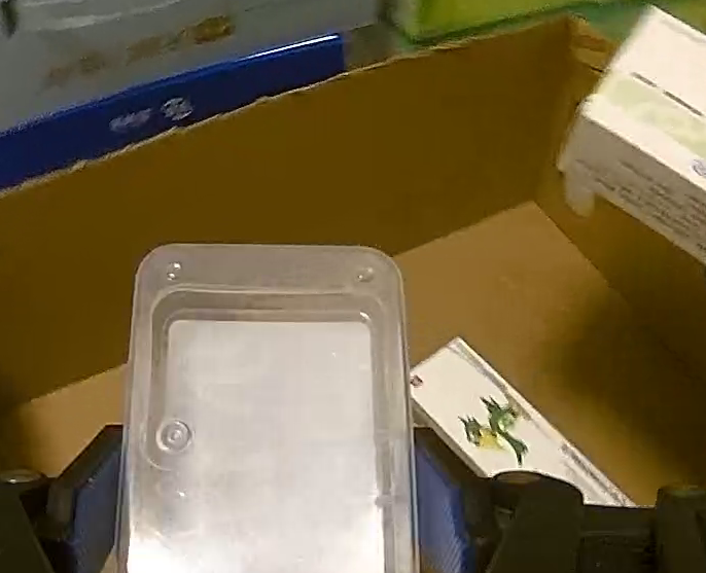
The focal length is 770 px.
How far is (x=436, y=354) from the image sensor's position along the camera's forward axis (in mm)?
346

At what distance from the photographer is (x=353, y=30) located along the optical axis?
1.313 ft

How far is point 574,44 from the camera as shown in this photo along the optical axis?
35.4 centimetres

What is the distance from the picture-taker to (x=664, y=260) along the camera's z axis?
364 mm

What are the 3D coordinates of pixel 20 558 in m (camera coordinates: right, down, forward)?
(-0.038, 0.032, 0.079)

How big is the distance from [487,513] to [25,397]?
0.29m

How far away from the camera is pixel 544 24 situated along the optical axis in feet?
1.12

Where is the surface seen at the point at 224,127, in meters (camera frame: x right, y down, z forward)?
(-0.049, -0.062, 0.290)

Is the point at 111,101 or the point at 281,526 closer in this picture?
the point at 281,526

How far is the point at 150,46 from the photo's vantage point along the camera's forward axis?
0.35 meters

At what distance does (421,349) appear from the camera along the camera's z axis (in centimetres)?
38.1

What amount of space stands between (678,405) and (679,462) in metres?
0.03

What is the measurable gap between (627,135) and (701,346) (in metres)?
0.20

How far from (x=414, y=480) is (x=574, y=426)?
9.10 inches

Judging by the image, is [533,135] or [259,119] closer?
[259,119]

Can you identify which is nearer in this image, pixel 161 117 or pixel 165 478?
pixel 165 478

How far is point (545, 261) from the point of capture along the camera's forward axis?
0.42 metres
